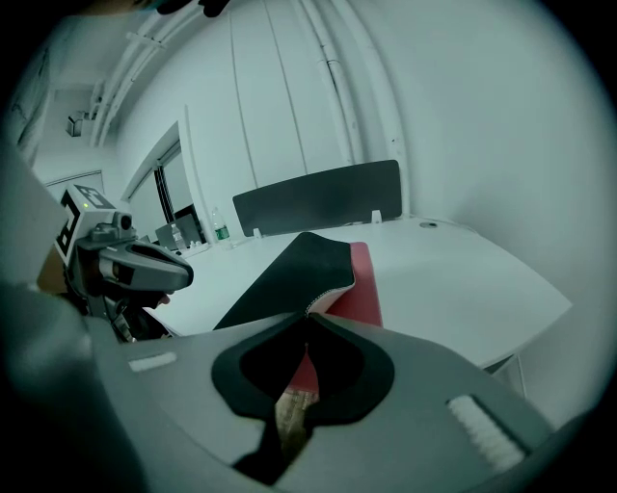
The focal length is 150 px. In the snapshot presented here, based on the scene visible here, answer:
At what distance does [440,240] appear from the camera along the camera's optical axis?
33.8 cm

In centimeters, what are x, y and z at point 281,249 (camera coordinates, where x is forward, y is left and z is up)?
(53.6, 10.3, -2.6)

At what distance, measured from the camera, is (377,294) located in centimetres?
23.3

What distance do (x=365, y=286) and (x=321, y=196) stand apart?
17.71 inches

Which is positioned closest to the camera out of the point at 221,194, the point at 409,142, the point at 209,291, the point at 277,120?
the point at 209,291

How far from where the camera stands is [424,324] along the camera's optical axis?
15.4 centimetres

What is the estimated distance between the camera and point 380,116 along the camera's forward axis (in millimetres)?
472

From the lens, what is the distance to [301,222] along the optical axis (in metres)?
0.677

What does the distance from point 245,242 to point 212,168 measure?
1.810ft

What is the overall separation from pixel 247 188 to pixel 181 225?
0.630m

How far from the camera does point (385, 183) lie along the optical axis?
0.518m

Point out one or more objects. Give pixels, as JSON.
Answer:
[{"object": "mat", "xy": [308, 264]}]

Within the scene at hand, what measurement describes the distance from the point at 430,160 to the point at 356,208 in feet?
1.408

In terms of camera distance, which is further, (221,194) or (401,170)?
(221,194)

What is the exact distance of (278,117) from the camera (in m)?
0.606

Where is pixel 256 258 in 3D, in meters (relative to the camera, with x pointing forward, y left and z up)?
(0.506, 0.191, -0.057)

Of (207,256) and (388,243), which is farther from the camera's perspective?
(207,256)

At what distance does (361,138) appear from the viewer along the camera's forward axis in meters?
0.560
